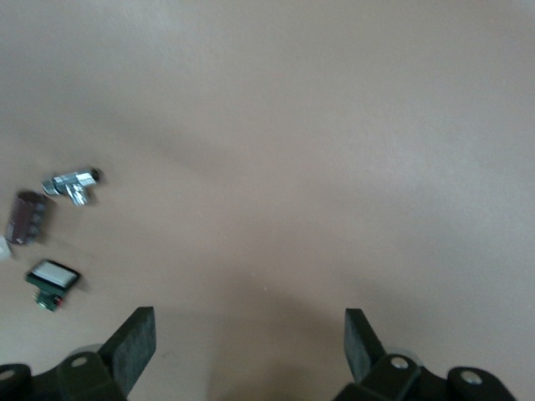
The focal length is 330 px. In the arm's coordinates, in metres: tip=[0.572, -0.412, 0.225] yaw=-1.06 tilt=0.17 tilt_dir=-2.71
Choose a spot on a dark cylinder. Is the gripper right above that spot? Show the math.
Dark cylinder: at (28, 218)
Spot straight below the gripper: (264, 206)
Offset right in the picture ≈ -0.277 m
Offset up in the picture ≈ -0.005 m
Picture right, in the arm's axes = (cos(yaw), sin(yaw)) = (cos(-1.06), sin(-1.06)) = (0.489, -0.872)
Picture up, in the arm's axes = (-sin(yaw), cos(yaw)) = (0.872, 0.489)
Move = offset right × picture right + offset up × picture up = -0.277 × (0.489, -0.872) + (-0.005) × (0.872, 0.489) = (-0.140, 0.239) m
Goal = tip + move = (0.572, -0.412) + (-0.140, 0.239) = (0.432, -0.173) m
Length of the move = √((-0.140)² + 0.239²) = 0.277 m
Lined up (within 0.02 m)? 0.277 ≥ 0.02, so no
